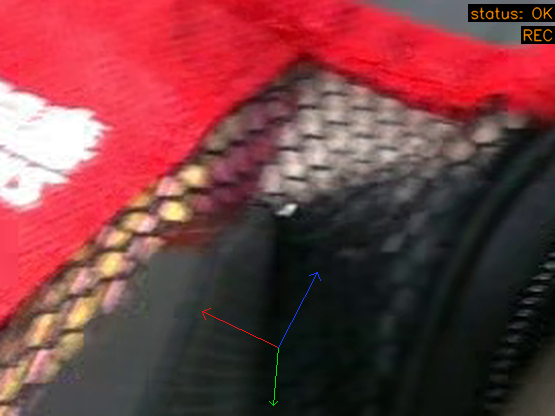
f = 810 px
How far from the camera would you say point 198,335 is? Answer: 75 millimeters
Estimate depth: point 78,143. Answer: 114 millimeters
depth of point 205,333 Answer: 76 millimeters
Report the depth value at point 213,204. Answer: 106 millimeters
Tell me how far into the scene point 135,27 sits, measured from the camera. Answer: 117 millimeters
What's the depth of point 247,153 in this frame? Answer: 106 millimeters
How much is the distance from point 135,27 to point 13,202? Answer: 29 millimeters
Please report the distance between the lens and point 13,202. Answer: 115 millimeters
